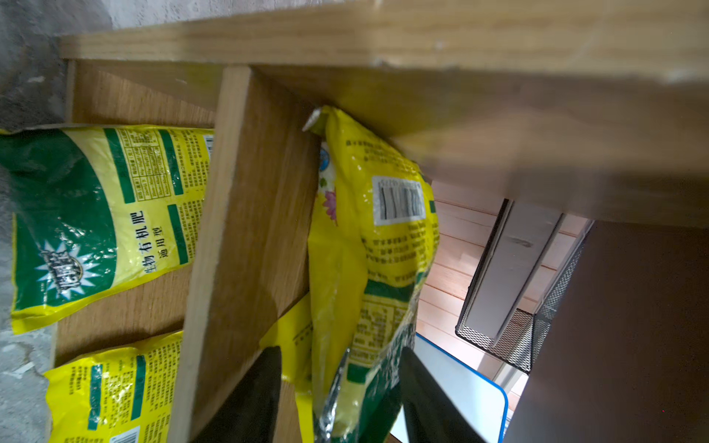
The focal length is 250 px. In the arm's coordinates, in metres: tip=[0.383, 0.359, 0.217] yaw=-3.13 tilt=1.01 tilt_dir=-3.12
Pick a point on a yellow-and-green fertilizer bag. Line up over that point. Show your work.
Yellow-and-green fertilizer bag: pixel (368, 249)
Spot straight below the gripper: (343, 360)
Error right in the picture ≈ 0.013 m
Error up in the picture ≈ 0.041 m
Picture right, in the arm's axes = (cos(yaw), sin(yaw)) = (cos(-3.13), sin(-3.13)) = (-1.000, -0.012)
Picture up, in the arm's axes = (-sin(yaw), cos(yaw)) = (0.012, -1.000)
Move = error right × picture right + error up × picture up = 0.013 × (-1.000, -0.012) + 0.041 × (0.012, -1.000) = (-0.013, -0.041) m
New position = tip + move = (0.383, 0.359) + (-0.013, -0.041) = (0.370, 0.318) m
Distance to move = √((-0.013)² + (-0.041)²) = 0.043 m
Lined up already (within 0.02 m)? 0.043 ≥ 0.02, so no
